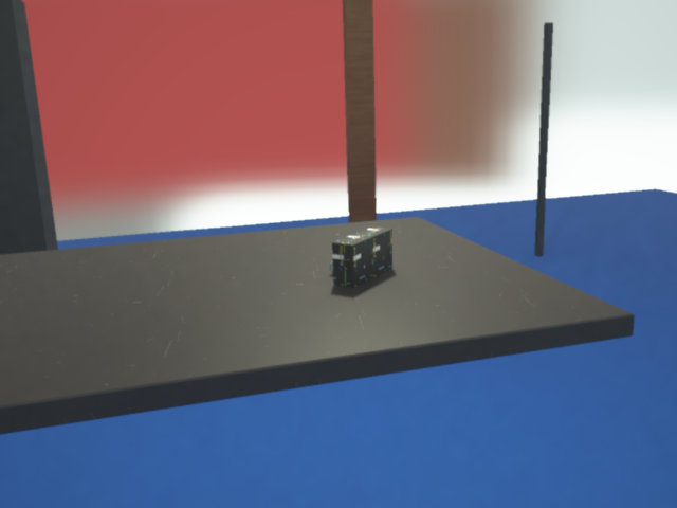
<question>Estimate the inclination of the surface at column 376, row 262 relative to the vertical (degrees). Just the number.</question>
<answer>0</answer>
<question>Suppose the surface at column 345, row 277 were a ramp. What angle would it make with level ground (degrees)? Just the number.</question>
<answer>90</answer>
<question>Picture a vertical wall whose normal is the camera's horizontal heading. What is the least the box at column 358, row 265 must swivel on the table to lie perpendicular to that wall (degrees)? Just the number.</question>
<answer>33</answer>
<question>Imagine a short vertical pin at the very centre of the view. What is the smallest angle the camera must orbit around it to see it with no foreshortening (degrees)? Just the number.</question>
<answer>14</answer>
